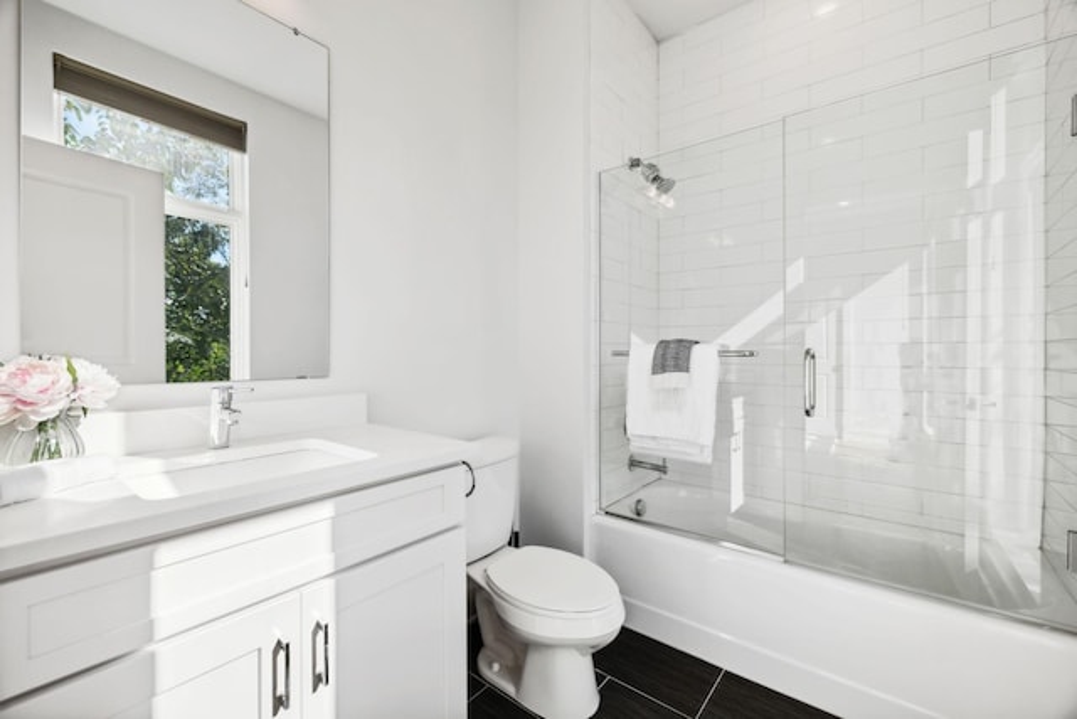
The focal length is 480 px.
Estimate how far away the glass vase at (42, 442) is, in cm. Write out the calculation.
Endpoints: (0, 445), (80, 434)
Real span: about 15.4 cm
Span in the image = sqrt((80 - 0)^2 + (445 - 434)^2) = 81 px
Depth = focal length * real span / span in the image = 480 * 15.4 / 81 = 91.3 cm
